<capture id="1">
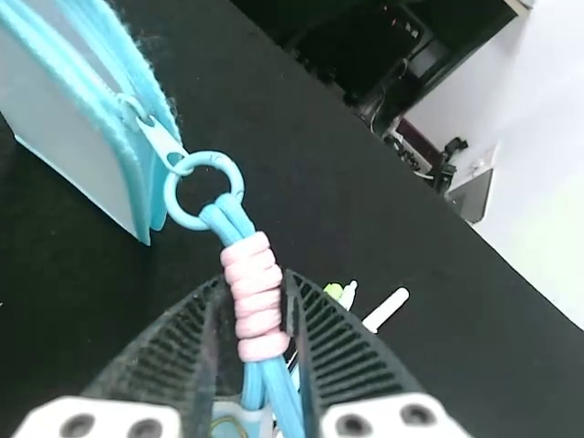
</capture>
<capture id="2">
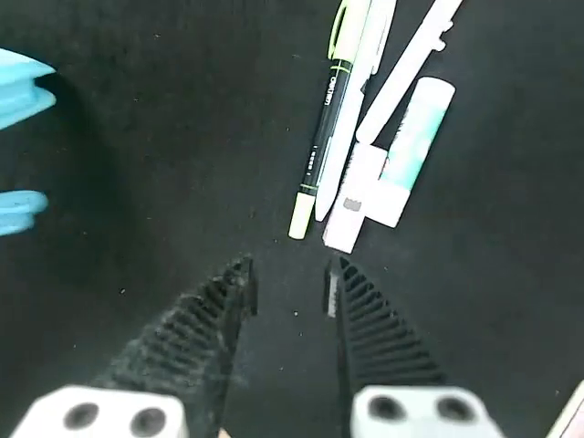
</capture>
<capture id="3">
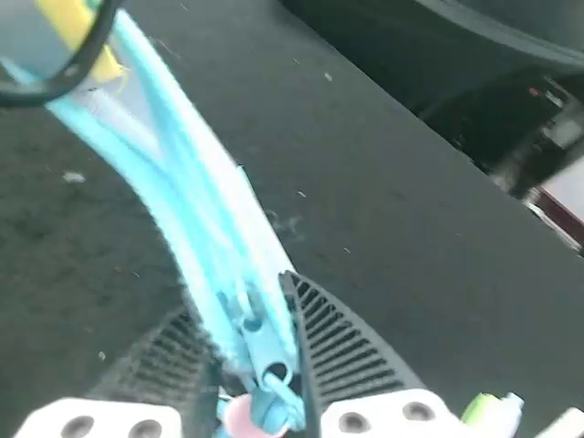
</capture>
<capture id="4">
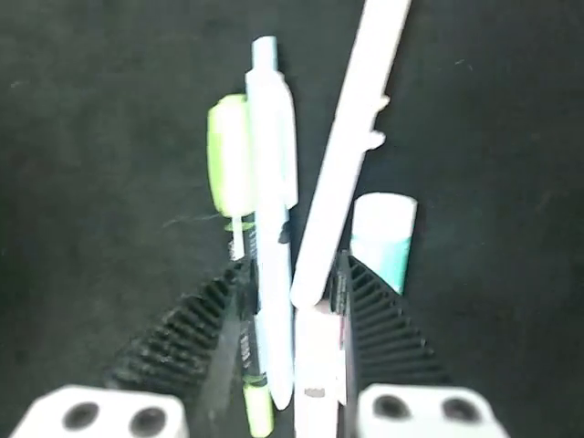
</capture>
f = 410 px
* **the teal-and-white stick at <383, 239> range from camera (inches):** 6
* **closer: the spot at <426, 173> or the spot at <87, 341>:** spot at <426, 173>
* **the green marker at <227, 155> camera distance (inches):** 6
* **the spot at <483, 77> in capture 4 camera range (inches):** 6
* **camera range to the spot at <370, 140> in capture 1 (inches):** 19
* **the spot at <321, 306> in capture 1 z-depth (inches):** 5
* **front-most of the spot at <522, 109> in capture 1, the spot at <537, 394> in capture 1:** spot at <537, 394> in capture 1
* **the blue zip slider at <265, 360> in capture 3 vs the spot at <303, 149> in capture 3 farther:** spot at <303, 149> in capture 3
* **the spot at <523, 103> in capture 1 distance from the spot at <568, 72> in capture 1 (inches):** 7
